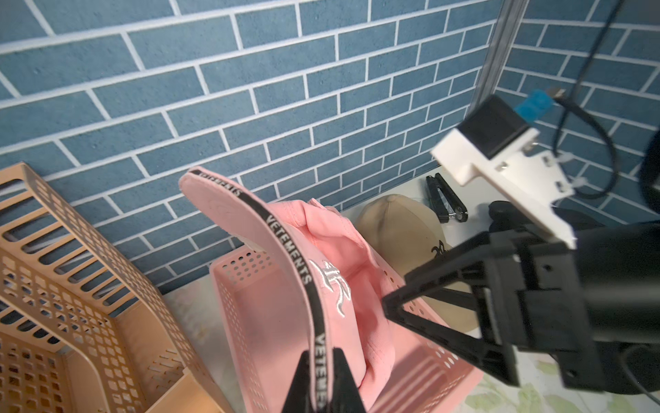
What's the range from the camera to point (452, 338), in centimeters?
14.4 cm

So how far away from us is the tan cap at (395, 229) in this picture, in centimeters?
38.0 cm

What's the camera's distance to point (72, 48), in centimeters?
24.6 cm

